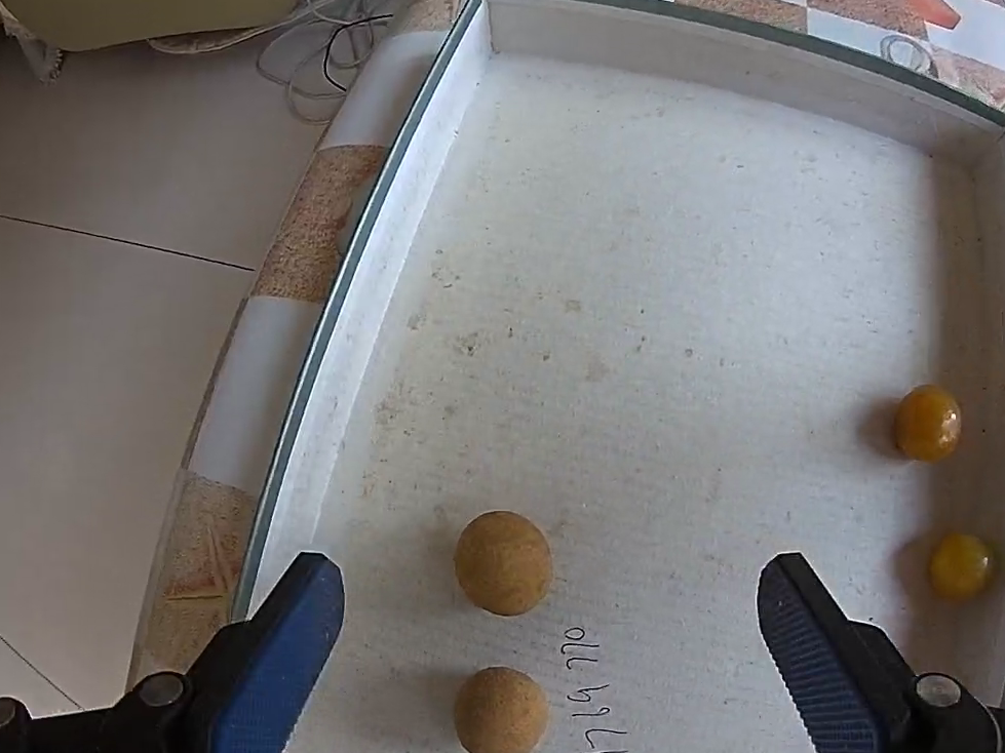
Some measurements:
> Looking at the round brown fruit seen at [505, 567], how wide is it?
2.5cm
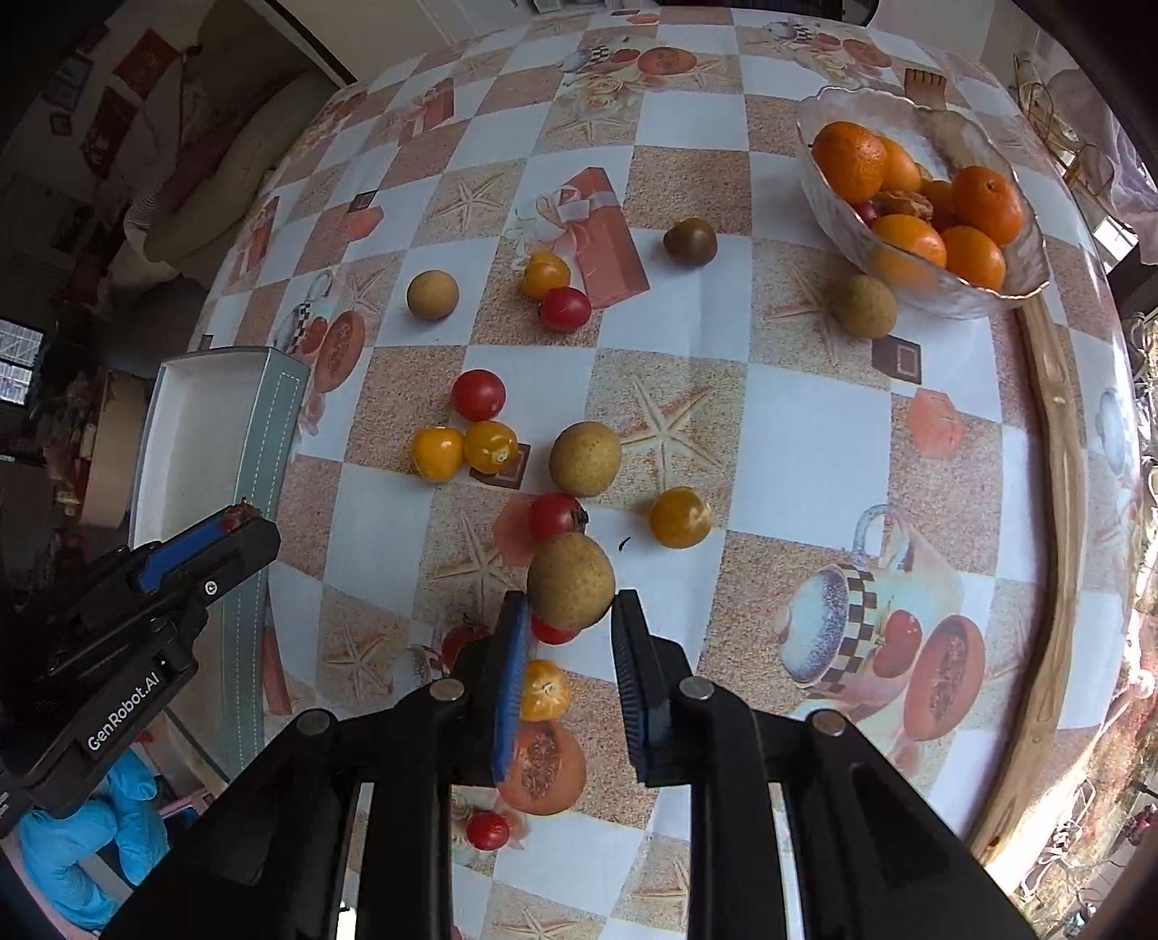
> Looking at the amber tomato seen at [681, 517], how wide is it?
2.1cm
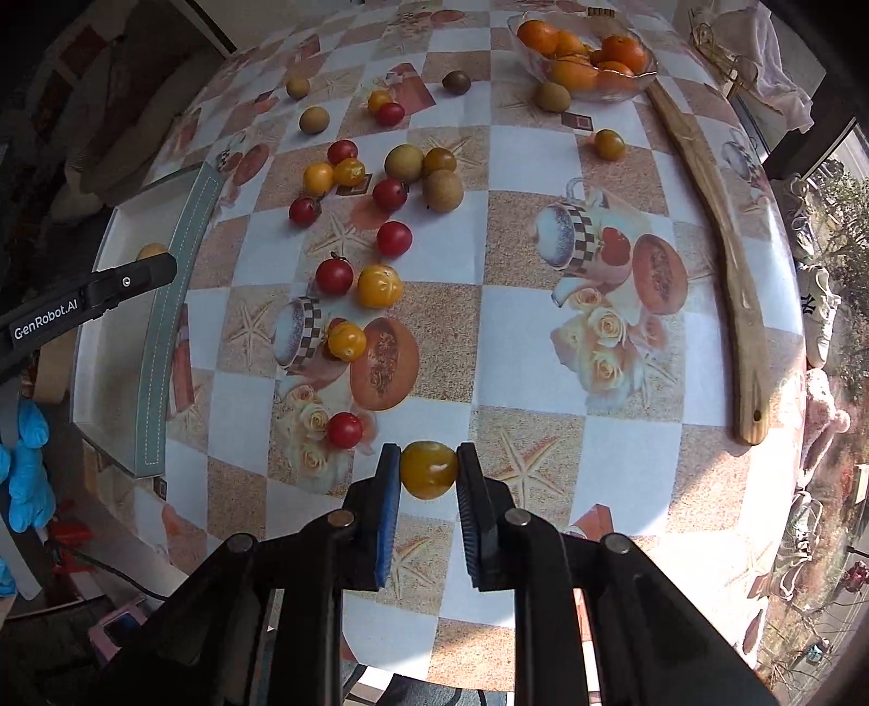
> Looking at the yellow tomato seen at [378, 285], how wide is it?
2.5cm
